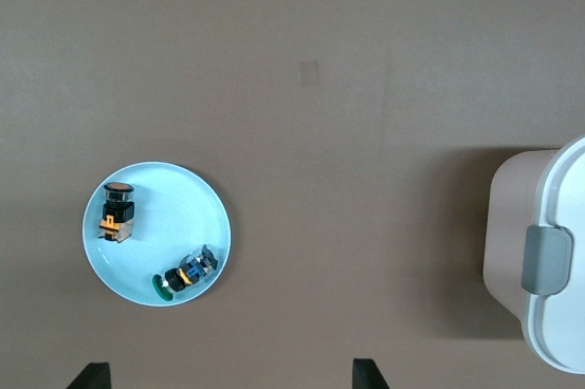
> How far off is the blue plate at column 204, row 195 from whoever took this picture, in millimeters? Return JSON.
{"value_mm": 511}
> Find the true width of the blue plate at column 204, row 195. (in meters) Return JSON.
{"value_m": 0.183}
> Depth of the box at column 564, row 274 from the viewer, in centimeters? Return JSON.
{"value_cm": 37.0}
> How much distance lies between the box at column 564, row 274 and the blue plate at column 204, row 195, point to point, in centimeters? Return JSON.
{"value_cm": 38.2}
